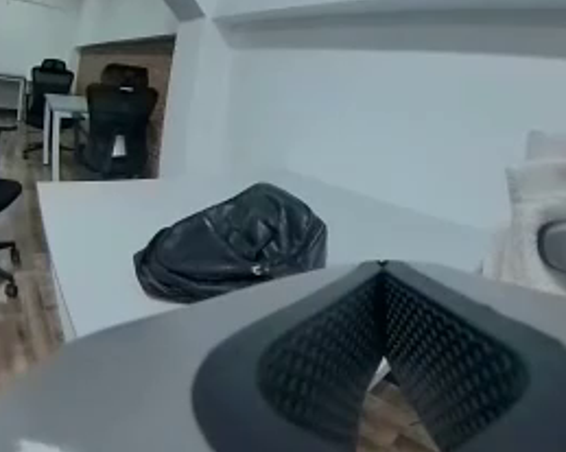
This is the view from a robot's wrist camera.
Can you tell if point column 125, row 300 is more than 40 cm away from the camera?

yes

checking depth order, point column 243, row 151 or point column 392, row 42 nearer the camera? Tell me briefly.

It looks like point column 392, row 42 is nearer.

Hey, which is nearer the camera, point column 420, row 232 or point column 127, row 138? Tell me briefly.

Going with point column 420, row 232.

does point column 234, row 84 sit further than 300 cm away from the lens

no

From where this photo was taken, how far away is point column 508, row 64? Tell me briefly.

Looks like 77.4 cm.

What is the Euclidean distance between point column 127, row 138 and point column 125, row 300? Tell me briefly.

It's about 223.7 cm.

